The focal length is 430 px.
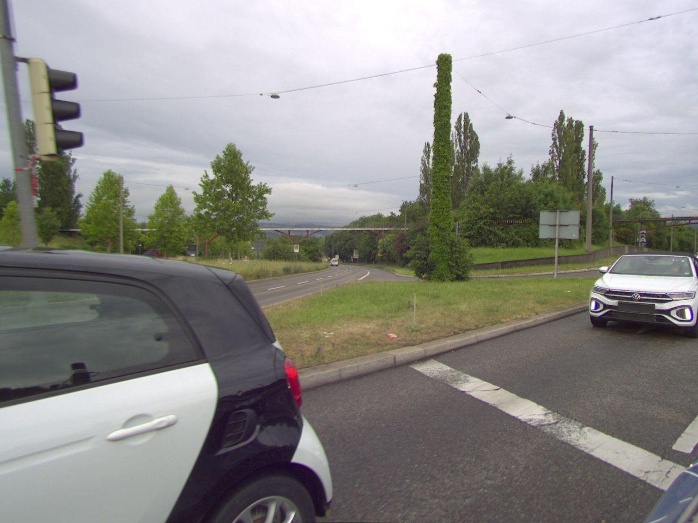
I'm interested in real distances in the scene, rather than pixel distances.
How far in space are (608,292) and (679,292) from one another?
1.09 metres

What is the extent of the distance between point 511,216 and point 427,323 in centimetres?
4004

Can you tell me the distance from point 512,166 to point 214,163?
33.3 m

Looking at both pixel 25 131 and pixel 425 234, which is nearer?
pixel 25 131

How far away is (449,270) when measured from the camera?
918 inches

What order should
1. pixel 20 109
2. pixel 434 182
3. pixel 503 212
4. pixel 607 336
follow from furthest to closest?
pixel 503 212 > pixel 434 182 > pixel 607 336 > pixel 20 109

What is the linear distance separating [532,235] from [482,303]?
34702 mm

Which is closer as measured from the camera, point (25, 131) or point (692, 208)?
point (25, 131)

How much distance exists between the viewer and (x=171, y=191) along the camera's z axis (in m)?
75.7

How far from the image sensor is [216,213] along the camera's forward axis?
121ft

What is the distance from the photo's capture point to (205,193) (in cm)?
3651

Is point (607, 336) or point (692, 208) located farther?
point (692, 208)

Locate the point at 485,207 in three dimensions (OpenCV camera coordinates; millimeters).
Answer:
(13812, -5283, 43549)

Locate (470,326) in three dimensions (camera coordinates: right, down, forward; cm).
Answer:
(222, 113, 787)

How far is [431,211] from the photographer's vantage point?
76.6 feet

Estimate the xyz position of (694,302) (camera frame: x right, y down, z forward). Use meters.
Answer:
(6.06, 0.69, 7.59)

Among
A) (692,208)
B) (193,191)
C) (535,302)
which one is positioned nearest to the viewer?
(535,302)

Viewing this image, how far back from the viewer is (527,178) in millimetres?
43331

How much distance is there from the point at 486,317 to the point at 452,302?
2.66m

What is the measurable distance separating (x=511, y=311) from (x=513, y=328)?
156cm

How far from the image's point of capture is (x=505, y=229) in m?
43.8

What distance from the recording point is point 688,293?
24.7ft

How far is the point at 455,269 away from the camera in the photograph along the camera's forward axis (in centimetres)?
2310
